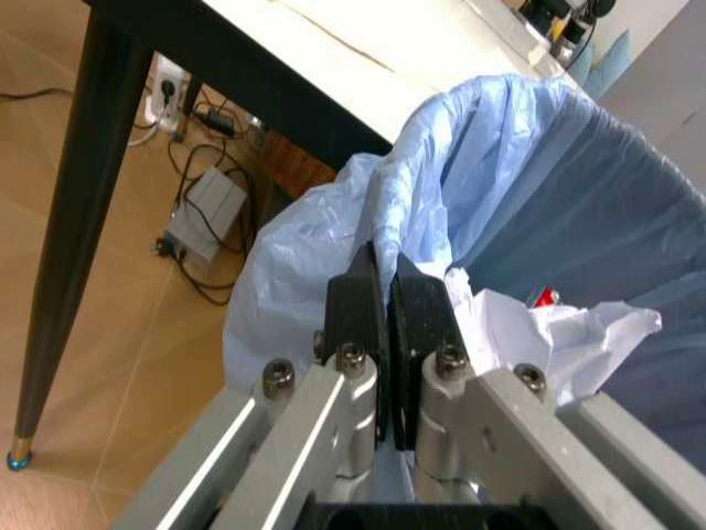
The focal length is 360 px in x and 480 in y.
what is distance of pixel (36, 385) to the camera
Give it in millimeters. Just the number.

503

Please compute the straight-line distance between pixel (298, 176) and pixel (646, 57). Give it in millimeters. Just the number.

1732

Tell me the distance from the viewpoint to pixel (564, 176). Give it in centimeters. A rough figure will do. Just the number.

19

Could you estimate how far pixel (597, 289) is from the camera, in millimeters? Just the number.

210

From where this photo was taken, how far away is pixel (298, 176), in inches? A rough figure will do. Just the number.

42

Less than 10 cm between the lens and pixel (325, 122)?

No

